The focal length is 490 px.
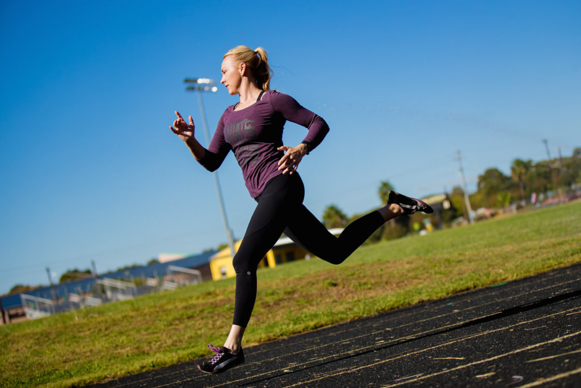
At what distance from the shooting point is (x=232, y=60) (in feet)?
12.3

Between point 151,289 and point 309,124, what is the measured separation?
3086cm

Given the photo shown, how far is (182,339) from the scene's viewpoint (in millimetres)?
7891

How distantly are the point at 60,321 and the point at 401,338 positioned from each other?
9.39 meters

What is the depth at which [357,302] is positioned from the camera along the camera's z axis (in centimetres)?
859

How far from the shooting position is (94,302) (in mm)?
30203

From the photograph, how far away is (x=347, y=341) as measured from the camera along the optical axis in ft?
16.4

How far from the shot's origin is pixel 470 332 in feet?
12.3

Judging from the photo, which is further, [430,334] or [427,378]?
[430,334]

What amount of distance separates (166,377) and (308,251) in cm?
232

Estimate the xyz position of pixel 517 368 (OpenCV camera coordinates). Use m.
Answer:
(1.10, 0.84, 2.35)

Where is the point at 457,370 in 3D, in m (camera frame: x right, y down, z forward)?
(0.89, 0.94, 2.59)

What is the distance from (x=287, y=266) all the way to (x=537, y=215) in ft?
56.7

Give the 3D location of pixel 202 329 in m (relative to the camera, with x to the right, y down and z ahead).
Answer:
(-1.55, 2.38, 8.57)

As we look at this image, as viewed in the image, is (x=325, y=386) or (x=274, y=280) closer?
(x=325, y=386)

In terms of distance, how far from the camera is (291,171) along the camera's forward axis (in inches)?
132

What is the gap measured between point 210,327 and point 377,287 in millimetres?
3439

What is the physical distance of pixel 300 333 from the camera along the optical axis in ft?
22.6

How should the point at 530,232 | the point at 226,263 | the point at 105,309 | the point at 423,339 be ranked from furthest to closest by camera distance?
the point at 226,263 > the point at 530,232 > the point at 105,309 > the point at 423,339

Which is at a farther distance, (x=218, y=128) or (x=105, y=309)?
(x=105, y=309)

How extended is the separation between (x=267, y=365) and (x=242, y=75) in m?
2.56

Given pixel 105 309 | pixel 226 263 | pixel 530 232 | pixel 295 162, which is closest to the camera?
pixel 295 162

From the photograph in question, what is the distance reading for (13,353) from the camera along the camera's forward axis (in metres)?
8.10
